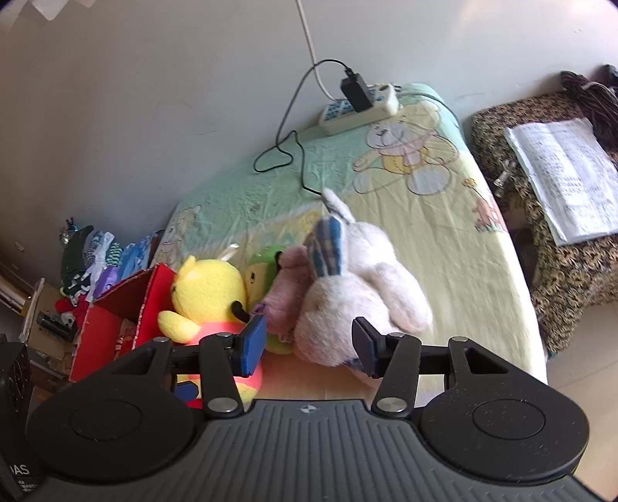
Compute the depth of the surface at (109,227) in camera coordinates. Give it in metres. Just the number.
0.962
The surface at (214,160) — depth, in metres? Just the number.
0.737
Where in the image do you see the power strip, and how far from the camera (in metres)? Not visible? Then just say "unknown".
(368,117), 0.528 metres
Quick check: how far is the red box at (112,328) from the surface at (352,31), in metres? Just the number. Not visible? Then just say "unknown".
0.807
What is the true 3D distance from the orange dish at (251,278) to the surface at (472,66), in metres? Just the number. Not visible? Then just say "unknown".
unknown
